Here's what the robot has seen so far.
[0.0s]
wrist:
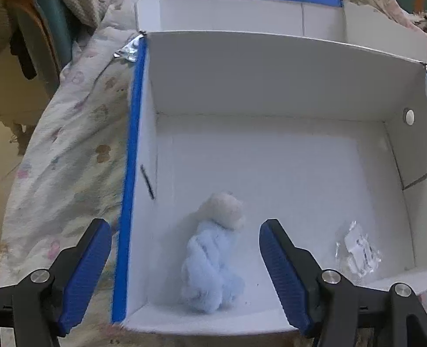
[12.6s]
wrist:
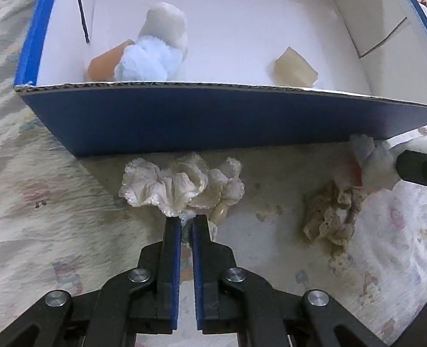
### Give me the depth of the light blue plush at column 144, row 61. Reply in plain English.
The estimated depth of the light blue plush at column 144, row 61 from the camera is 13.5 centimeters.

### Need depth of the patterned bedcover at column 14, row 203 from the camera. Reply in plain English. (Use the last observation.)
The depth of the patterned bedcover at column 14, row 203 is 15.7 centimeters.

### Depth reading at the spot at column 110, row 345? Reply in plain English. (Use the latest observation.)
From where the picture was taken, the spot at column 110, row 345 is about 5.2 centimeters away.

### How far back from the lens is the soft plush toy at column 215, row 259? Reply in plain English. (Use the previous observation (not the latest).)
In camera coordinates, the soft plush toy at column 215, row 259 has a depth of 18.7 centimeters.

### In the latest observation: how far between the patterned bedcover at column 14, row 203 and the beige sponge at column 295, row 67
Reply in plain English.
The segment joining the patterned bedcover at column 14, row 203 and the beige sponge at column 295, row 67 has a length of 26.9 centimeters.

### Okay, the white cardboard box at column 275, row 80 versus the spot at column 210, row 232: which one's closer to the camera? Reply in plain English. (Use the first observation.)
From the camera's viewpoint, the closer of the white cardboard box at column 275, row 80 and the spot at column 210, row 232 is the spot at column 210, row 232.

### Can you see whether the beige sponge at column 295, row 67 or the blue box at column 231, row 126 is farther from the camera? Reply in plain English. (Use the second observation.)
Looking at the beige sponge at column 295, row 67 and the blue box at column 231, row 126, the one further back is the beige sponge.

